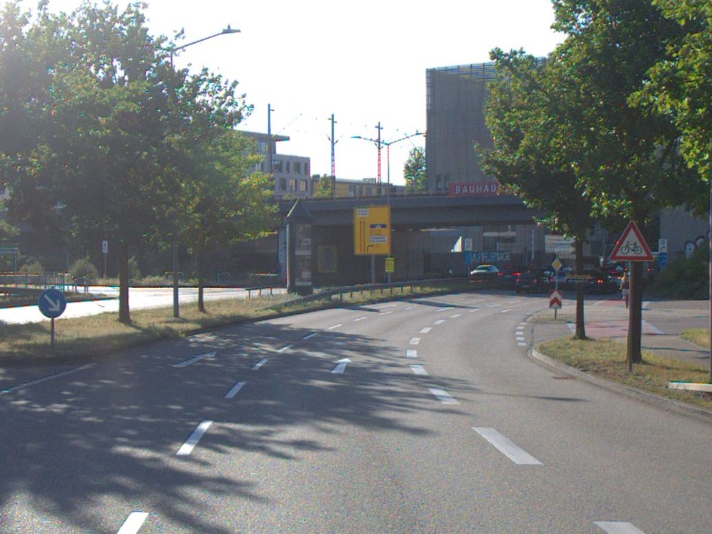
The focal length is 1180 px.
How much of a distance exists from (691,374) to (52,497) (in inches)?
598

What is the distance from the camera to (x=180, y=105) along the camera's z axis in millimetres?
35826

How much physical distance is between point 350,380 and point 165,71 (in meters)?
16.9

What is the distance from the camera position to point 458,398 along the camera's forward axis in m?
17.9

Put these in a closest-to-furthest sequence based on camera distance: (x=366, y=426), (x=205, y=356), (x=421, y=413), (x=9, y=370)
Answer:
(x=366, y=426) → (x=421, y=413) → (x=9, y=370) → (x=205, y=356)

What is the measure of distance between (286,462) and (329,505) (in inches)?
90.8

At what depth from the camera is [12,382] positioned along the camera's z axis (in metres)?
18.5

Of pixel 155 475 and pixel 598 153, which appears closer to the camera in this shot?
pixel 155 475

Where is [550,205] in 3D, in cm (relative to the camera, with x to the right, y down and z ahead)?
(557, -167, 3421)

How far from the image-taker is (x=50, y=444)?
11426 millimetres

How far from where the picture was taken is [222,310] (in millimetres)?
47767

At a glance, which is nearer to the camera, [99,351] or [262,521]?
[262,521]

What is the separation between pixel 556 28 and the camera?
2371 centimetres

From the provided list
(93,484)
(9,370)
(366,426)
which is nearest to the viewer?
(93,484)

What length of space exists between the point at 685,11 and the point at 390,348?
63.2 ft

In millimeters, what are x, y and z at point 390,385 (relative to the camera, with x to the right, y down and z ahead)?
(589, 1953, 20349)

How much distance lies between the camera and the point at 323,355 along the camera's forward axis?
27.9m

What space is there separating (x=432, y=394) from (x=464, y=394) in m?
0.50

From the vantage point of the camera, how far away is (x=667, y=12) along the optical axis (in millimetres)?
13704

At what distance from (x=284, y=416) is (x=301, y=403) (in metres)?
1.63

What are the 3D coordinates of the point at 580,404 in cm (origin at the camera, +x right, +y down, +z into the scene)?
(330, 194, 1751)

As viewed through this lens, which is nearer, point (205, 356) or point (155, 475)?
point (155, 475)

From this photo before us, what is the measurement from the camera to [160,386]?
60.7 ft
